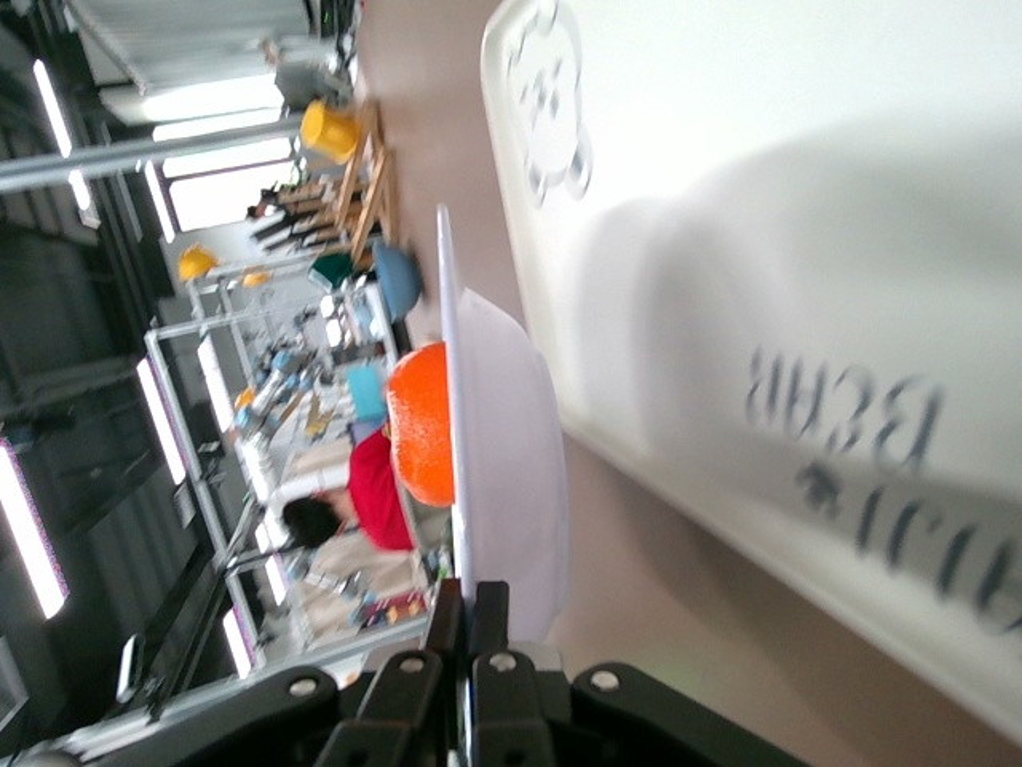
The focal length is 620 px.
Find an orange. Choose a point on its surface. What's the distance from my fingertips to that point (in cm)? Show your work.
Where the fingertips would meet: pixel (474, 611), depth ≈ 16.4 cm
Orange: pixel (417, 387), depth ≈ 21.6 cm
Ahead = object depth - fingertip depth = 21.6 - 16.4 = 5.2 cm
Right of the fingertips ≈ -2.3 cm
Down from the fingertips ≈ -5.9 cm
Total distance = √(ahead² + right² + down²) = √(5.2² + (-2.3)² + (-5.9)²) = 8.2 cm
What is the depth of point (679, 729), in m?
0.096
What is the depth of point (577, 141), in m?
0.330
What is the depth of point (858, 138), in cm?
16.7
